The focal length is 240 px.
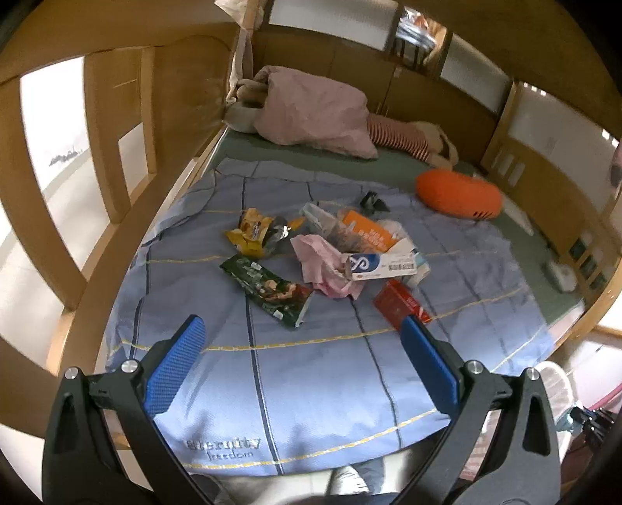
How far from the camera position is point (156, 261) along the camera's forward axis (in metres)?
0.331

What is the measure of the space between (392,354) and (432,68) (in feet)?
5.550

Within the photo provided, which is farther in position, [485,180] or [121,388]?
[485,180]

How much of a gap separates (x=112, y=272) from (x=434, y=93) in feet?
5.700

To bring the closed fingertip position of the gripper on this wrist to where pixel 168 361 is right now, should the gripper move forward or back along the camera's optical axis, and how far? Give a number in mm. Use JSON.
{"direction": "back", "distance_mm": 58}

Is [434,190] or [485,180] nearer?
[434,190]

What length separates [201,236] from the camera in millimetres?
391

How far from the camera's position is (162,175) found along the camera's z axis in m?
0.373

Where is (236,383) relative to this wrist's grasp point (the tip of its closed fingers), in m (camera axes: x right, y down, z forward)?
(-0.076, 0.124, 0.112)

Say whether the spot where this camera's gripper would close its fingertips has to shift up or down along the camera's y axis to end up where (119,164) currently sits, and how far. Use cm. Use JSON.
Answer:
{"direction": "up", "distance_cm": 14.1}

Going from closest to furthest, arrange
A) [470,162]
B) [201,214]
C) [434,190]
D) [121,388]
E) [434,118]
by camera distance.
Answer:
1. [121,388]
2. [201,214]
3. [434,190]
4. [434,118]
5. [470,162]

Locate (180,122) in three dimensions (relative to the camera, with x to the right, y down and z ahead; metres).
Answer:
(-0.251, -0.265, 0.402)

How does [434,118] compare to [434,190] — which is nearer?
[434,190]

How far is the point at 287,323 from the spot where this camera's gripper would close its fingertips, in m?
0.186

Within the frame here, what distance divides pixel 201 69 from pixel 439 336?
765 mm

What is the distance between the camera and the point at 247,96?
0.801 m

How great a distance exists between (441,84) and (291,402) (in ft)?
5.743

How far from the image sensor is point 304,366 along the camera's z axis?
27.7 cm

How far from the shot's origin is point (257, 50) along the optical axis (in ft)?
2.994

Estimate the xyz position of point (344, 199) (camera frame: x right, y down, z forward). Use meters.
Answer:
(0.106, -0.119, 0.560)

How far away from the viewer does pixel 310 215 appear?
1.293ft

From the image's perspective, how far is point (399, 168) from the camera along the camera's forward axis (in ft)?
2.828

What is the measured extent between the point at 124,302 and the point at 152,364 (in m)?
0.280

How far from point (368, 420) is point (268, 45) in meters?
1.469

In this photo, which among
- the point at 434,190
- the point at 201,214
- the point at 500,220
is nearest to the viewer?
the point at 201,214

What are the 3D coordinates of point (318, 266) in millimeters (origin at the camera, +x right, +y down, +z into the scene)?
(27, 25, 347)

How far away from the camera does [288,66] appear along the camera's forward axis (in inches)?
39.25
